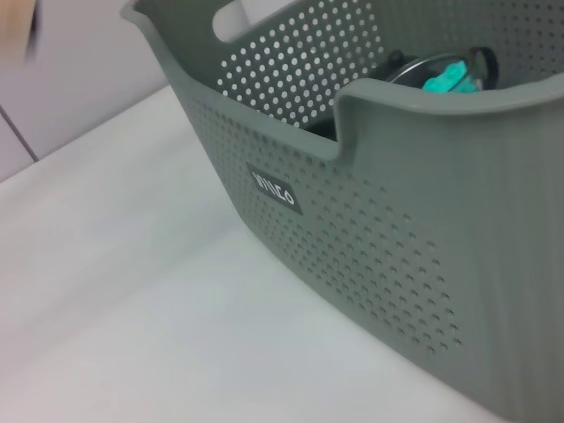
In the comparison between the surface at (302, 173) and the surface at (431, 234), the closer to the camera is the surface at (431, 234).
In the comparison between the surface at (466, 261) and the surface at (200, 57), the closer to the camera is the surface at (466, 261).
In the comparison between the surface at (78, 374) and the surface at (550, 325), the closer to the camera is the surface at (550, 325).
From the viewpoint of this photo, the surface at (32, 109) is 76 cm away.
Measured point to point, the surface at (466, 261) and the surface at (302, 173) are 10 cm apart.
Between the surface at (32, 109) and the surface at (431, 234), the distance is 66 cm.
